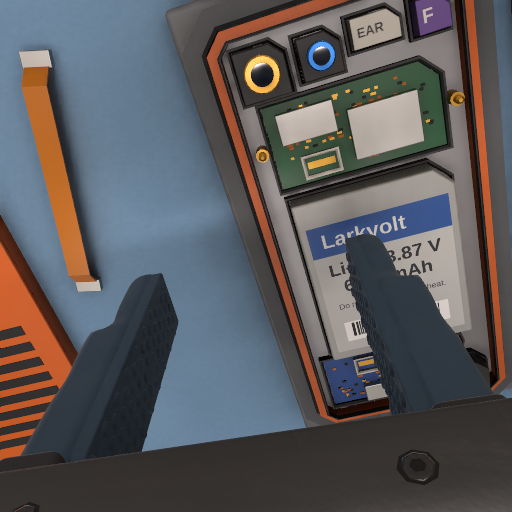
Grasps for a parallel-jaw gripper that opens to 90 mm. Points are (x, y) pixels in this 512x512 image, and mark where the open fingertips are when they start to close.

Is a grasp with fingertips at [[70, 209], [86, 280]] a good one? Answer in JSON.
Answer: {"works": false, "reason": "too_narrow"}

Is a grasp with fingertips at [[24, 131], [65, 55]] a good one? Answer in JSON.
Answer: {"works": false, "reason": "slips"}

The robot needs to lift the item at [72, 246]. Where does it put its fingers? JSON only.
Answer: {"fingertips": [[25, 184], [102, 182]]}

